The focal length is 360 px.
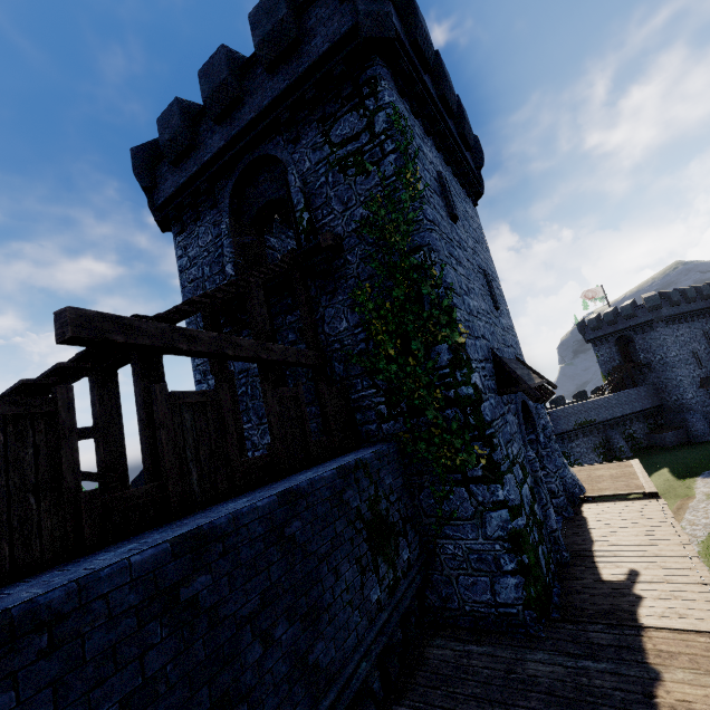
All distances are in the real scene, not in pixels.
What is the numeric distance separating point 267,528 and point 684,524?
2818 centimetres

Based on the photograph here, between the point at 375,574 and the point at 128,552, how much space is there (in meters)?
4.26

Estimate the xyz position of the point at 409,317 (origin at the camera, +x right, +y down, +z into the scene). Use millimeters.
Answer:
(1280, -888, 8445)

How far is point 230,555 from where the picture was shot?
3.82m

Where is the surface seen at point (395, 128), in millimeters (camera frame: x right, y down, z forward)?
(1033, -5734, 9052)

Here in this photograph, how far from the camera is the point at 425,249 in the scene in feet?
27.8

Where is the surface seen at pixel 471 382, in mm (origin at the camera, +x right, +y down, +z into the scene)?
(2576, 600, 7887)

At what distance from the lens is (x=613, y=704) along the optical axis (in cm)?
503

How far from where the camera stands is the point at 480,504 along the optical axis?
7.56 metres

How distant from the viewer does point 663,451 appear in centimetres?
3850

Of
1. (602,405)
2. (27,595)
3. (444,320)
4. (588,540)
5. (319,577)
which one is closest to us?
(27,595)

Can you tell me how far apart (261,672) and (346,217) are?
9.24 metres

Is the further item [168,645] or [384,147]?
[384,147]

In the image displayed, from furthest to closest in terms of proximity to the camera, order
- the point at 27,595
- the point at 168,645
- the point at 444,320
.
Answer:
the point at 444,320 > the point at 168,645 > the point at 27,595

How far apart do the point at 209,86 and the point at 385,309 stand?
9693 mm

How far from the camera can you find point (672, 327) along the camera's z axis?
1658 inches

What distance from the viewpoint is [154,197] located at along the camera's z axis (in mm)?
14044

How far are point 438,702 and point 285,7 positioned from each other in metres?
16.0

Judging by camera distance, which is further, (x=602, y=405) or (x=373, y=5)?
(x=602, y=405)

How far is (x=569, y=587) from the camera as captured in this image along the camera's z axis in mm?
8182

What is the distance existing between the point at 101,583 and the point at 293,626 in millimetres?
2432

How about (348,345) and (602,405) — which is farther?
(602,405)

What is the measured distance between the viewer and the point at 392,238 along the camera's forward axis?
29.0 ft
